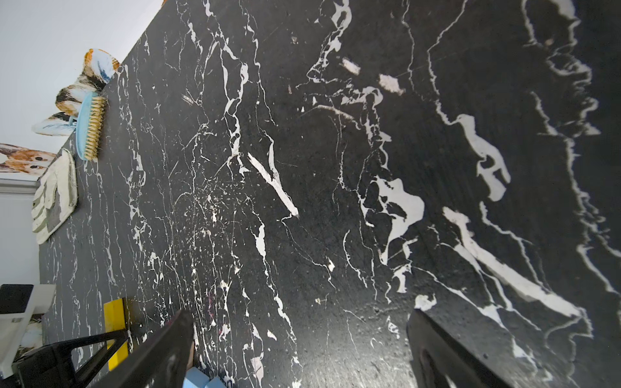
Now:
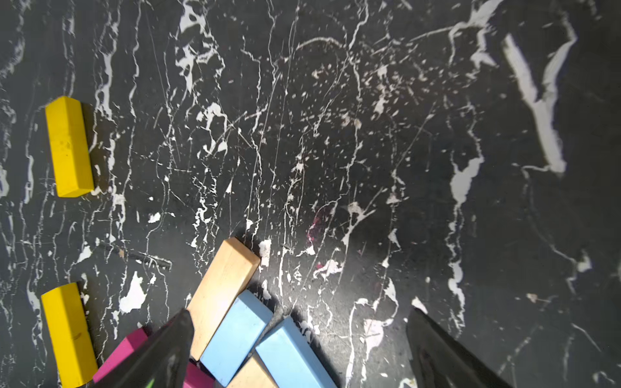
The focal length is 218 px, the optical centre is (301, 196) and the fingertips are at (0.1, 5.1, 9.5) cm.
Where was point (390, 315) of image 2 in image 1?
[261, 349]
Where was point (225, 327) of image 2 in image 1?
out of view
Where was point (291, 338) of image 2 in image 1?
out of view
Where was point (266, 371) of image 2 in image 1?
out of view
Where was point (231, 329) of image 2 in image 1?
out of view
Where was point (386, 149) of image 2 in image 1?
[224, 240]
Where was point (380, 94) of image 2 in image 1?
[212, 211]
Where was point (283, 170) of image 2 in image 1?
[188, 277]
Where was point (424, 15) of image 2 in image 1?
[215, 160]
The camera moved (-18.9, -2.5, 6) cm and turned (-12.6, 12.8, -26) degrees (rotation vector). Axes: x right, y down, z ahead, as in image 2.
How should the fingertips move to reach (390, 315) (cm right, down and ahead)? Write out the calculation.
Same point in image 1: (261, 349)
Lens distortion: small
Without the rotation = (261, 349) rotated by (12.6, -12.8, 26) degrees = (163, 256)
Disparity in x = 163 - 390 = -227 px
Pixels from centre = 163 - 301 = -138 px
Depth = (focal length * move right - pixels from centre * move ahead) / disparity = (218 * (-18.9) - (-138) * 6) / (-227) = (-4120.2 - (-828)) / (-227) = -3292.2 / (-227) = 14.5 cm
Right of the camera ~ 5.9 cm
Down from the camera ~ 7.4 cm
From the fingertips = (right, down, depth) - fingertips = (5.9, 7.4, 14.5) - (0.1, 5.1, 9.5) = (5.8, 2.3, 5.0) cm
Between the fingers? no
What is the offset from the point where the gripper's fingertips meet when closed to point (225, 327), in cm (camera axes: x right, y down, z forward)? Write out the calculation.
Same point in image 1: out of view, so can't triangulate
Depth ~ 16.5 cm
Right of the camera ~ -5.8 cm
Down from the camera ~ 9.3 cm
From the fingertips = (right, down, depth) - fingertips = (-5.8, 9.3, 16.5) - (0.1, 5.1, 9.5) = (-5.9, 4.2, 7.0) cm
Between the fingers? no
